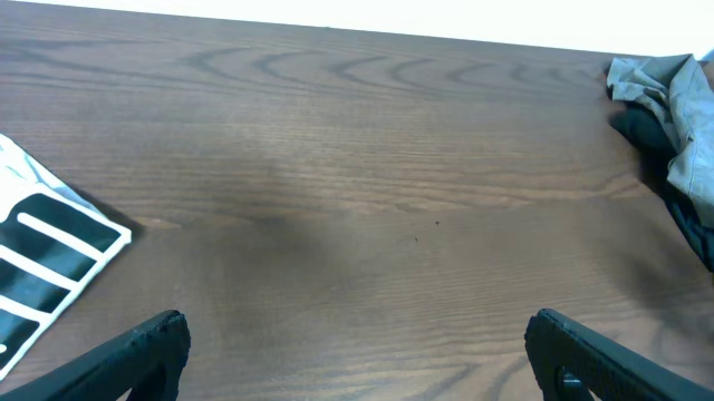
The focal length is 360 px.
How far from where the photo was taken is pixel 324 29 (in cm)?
58.5

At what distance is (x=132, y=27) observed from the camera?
19.42 inches

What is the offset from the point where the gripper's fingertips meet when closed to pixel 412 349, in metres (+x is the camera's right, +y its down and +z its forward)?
(0.053, 0.115, 0.268)

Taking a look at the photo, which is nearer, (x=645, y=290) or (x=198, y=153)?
(x=198, y=153)

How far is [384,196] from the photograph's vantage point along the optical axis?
0.448 meters

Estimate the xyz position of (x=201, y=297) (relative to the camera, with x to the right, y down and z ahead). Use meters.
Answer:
(-0.150, 0.092, 0.342)

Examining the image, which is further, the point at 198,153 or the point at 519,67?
the point at 519,67

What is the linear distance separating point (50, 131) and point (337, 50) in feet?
1.258

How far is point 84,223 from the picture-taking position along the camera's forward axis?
0.989ft

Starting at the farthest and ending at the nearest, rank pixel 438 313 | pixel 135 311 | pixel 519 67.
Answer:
pixel 519 67 > pixel 438 313 > pixel 135 311

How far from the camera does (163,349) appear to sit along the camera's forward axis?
3.28 inches

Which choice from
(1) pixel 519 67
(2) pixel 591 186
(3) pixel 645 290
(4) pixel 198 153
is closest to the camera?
(4) pixel 198 153

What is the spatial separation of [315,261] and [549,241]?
30.8 centimetres

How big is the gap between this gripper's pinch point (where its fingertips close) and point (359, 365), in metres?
0.278

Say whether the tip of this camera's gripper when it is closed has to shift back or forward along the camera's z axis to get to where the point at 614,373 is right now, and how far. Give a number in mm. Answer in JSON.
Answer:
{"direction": "back", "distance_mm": 30}

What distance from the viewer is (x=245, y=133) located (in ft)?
1.469

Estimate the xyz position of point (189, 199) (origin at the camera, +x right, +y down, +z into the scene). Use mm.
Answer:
(-183, -1, 388)

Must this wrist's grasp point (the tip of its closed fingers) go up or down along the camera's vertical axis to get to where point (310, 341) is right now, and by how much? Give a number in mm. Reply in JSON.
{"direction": "down", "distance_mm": 100}

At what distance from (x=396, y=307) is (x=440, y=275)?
0.218 ft

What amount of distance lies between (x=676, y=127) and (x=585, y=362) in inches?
26.71

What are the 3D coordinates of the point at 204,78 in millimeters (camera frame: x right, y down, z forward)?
(-205, -163, 477)

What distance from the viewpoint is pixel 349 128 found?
0.491m

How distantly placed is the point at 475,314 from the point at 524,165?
25.1cm

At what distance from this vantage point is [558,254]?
18.30 inches

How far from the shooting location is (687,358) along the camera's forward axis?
432mm

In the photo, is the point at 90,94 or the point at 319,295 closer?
the point at 319,295

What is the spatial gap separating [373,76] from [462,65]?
0.573 feet
